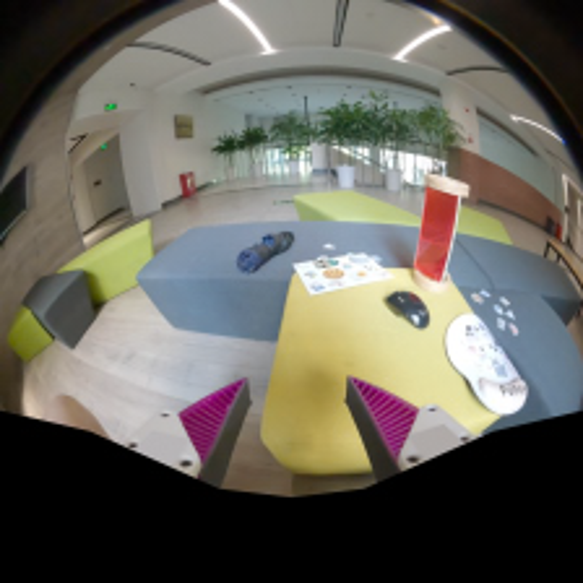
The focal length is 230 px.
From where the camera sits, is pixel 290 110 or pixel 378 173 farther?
pixel 290 110

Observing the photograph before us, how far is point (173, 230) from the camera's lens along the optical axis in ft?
8.374

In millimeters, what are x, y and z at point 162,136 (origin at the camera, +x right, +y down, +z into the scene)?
(-2821, -3368, 3445)

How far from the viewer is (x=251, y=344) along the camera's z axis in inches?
36.32

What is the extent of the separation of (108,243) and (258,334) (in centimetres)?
137.9

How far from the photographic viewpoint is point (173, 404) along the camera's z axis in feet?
2.249

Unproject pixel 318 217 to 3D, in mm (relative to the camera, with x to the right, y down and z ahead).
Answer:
(147, -402, 1195)

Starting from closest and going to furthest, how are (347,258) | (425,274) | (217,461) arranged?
(217,461)
(425,274)
(347,258)

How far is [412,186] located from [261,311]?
4.913m

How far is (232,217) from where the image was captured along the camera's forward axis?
2.631 metres

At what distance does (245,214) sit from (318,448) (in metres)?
2.735

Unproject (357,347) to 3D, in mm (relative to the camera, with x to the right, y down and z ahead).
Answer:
(107, 92, 352)

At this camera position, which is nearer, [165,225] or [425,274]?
[425,274]

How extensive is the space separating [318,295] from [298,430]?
0.932ft

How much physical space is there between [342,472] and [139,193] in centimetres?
544.0

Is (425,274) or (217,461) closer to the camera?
(217,461)

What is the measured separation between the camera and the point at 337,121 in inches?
120.40

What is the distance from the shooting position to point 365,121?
2.948m

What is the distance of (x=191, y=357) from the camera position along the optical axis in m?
0.878

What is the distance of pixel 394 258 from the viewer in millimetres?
671

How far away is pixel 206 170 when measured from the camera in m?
5.302

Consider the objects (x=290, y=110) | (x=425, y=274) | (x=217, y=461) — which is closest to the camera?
(x=217, y=461)

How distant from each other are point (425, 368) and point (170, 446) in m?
0.352
